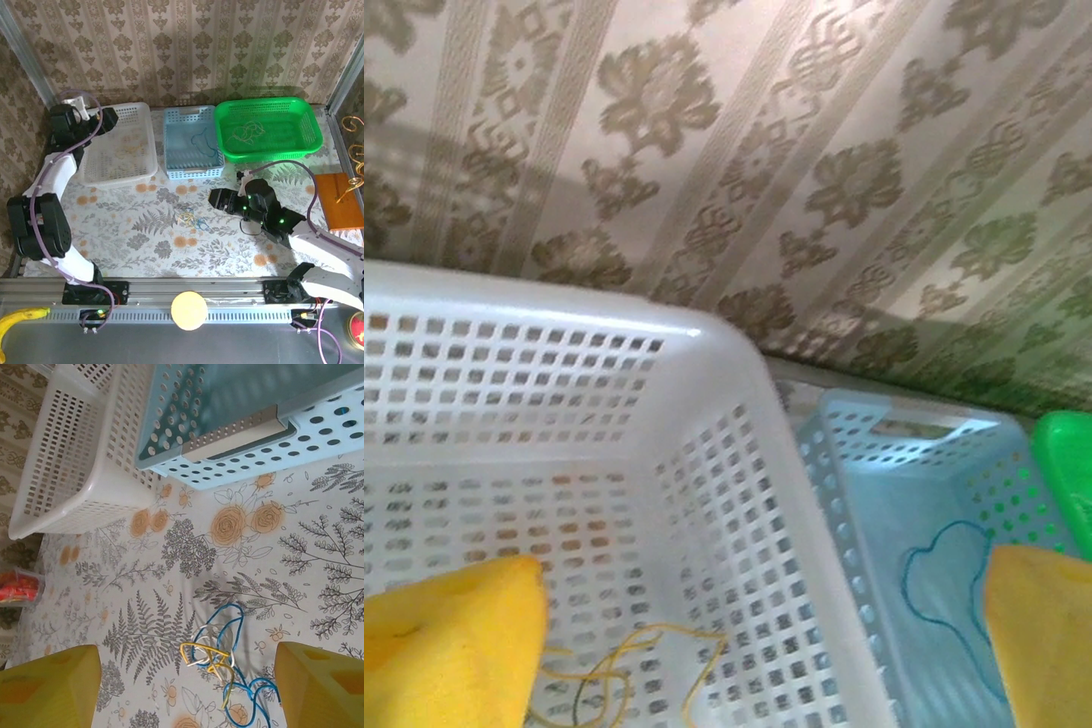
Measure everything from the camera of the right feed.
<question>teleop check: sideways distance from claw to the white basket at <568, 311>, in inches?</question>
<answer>I'd say 3.5 inches left.</answer>
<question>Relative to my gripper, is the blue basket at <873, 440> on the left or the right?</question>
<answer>Going by the photo, right.</answer>
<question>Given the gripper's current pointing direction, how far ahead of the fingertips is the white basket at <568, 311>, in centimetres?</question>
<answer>I'd say 18.8 centimetres.</answer>
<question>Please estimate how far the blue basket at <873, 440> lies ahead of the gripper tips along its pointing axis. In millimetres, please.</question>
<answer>I'd say 290 millimetres.</answer>
